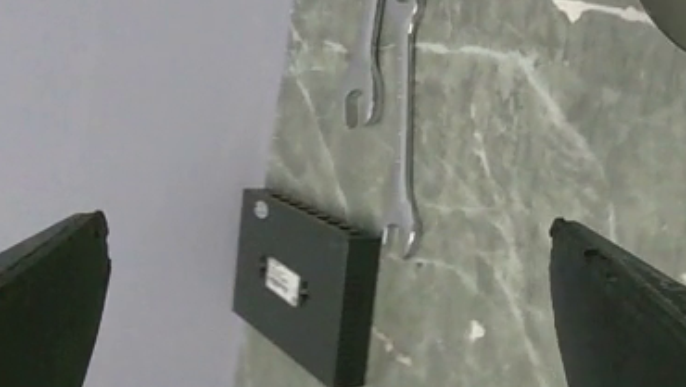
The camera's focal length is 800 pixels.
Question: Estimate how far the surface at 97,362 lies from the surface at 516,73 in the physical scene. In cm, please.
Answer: Just about 42 centimetres.

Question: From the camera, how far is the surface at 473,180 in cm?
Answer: I'd say 44 centimetres.

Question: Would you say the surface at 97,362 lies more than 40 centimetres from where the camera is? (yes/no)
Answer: yes

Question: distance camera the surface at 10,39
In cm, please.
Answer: I'd estimate 53 centimetres.

